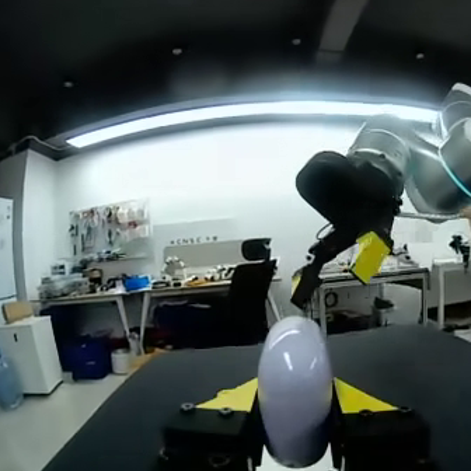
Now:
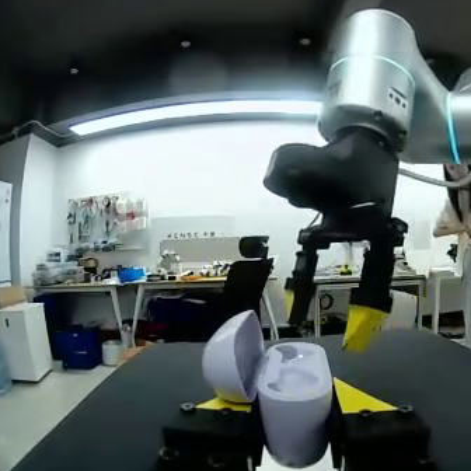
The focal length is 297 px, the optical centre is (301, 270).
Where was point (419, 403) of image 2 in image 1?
[420, 401]
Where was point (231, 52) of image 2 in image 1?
[224, 56]
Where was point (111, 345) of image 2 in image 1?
[120, 354]
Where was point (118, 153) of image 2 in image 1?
[117, 163]
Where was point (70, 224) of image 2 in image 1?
[73, 237]
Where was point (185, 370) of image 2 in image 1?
[193, 376]
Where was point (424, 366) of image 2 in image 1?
[424, 362]
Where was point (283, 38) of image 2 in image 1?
[276, 38]
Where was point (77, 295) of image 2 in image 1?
[84, 306]
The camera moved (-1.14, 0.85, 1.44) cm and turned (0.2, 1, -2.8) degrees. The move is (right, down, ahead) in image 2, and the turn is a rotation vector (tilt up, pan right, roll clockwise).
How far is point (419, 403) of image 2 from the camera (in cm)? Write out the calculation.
Match in image 1: (420, 401)
Lens distortion: too large to triangulate
Estimated depth ≈ 35.0 cm
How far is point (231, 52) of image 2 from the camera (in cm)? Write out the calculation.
Match in image 1: (224, 56)
Lens distortion: too large to triangulate
Estimated depth ≈ 244.9 cm
